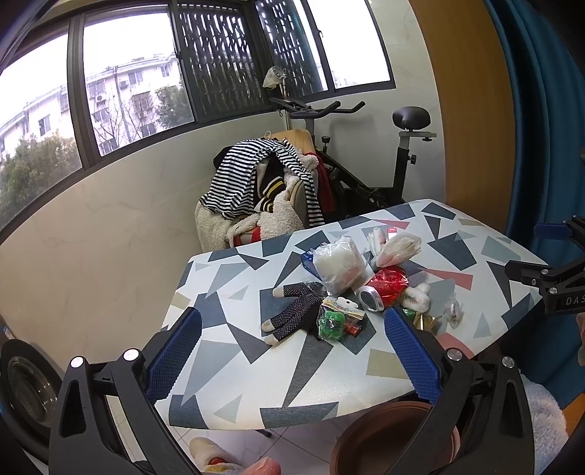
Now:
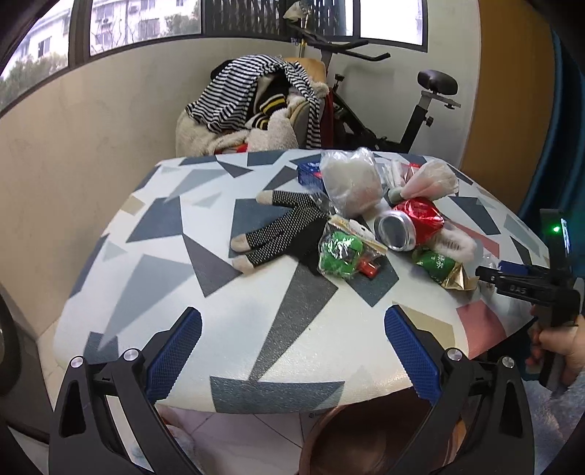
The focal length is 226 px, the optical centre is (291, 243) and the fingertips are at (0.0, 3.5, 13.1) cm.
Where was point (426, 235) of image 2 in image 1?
[396, 295]
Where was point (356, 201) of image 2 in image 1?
[342, 282]
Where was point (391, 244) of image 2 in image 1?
[369, 308]
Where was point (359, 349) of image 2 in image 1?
[347, 381]
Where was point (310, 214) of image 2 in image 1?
[310, 299]
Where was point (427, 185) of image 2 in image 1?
[391, 259]
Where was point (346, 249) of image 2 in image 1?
[333, 322]
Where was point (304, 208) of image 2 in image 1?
[306, 295]
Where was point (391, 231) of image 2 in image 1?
[367, 299]
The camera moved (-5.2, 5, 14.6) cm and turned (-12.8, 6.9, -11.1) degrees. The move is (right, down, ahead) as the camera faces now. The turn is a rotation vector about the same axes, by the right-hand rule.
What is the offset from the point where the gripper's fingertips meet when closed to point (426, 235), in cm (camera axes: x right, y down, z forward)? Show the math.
Match in image 1: (396, 295)
Lens distortion: too large to triangulate
Estimated depth ≈ 24.5 cm
Right of the camera ≈ 16.9 cm
Down from the camera ≈ -0.9 cm
Offset = (right, down, depth) − fingertips = (16.9, -0.9, 24.5) − (0.0, 3.5, 13.1) = (16.9, -4.4, 11.4) cm
Between the fingers? no
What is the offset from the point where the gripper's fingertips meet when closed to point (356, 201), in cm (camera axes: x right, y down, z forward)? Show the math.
Match in image 1: (342, 282)
Lens distortion: small
Without the rotation = (342, 282) rotated by (12.8, -6.9, 11.1) degrees = (310, 237)
Disparity in x = 310 − 356 = -46 px
Pixels from centre = 310 − 291 = 19 px
Depth = (focal length × move right − pixels from centre × move ahead) / disparity = (226 × (-5.2) − 19 × 14.6) / (-46) = (-1175.2 − 277.4) / (-46) = -1452.6 / (-46) = 31.6 cm
Right of the camera ≈ 9.6 cm
Down from the camera ≈ -6.0 cm
Offset = (right, down, depth) − fingertips = (9.6, -6.0, 31.6) − (0.0, 3.5, 13.1) = (9.6, -9.5, 18.5) cm
Between the fingers? no
